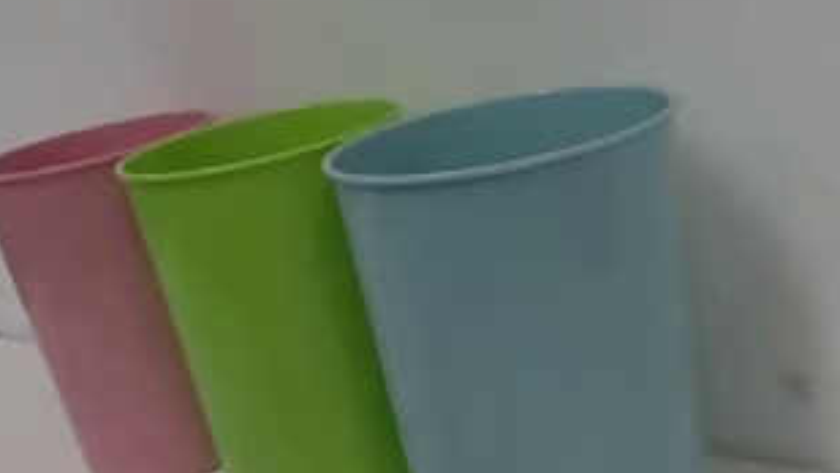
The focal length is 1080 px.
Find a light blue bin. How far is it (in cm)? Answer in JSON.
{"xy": [528, 311], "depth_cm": 45.3}
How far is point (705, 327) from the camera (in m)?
0.61
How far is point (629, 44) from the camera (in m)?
0.56
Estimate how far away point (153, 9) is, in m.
0.75
